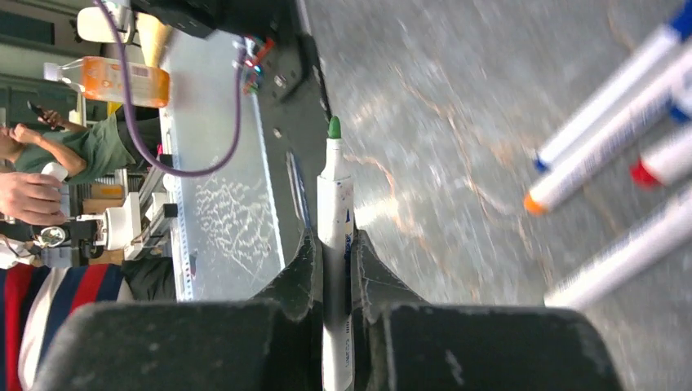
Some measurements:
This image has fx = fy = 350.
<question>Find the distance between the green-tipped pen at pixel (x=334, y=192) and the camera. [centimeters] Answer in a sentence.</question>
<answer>The distance from the camera to the green-tipped pen at pixel (x=334, y=192) is 11.5 centimeters.</answer>
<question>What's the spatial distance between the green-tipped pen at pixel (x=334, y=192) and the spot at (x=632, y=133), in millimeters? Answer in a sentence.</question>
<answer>The spot at (x=632, y=133) lies at a distance from the green-tipped pen at pixel (x=334, y=192) of about 137 millimeters.</answer>
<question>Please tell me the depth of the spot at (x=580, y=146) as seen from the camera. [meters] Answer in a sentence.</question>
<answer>The spot at (x=580, y=146) has a depth from the camera of 0.162 meters.</answer>
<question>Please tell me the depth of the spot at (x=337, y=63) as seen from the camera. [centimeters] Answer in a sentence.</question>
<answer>The depth of the spot at (x=337, y=63) is 31.3 centimeters.</answer>
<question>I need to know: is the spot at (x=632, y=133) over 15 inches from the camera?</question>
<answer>No</answer>
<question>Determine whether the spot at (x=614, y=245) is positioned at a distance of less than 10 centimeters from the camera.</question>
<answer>No</answer>
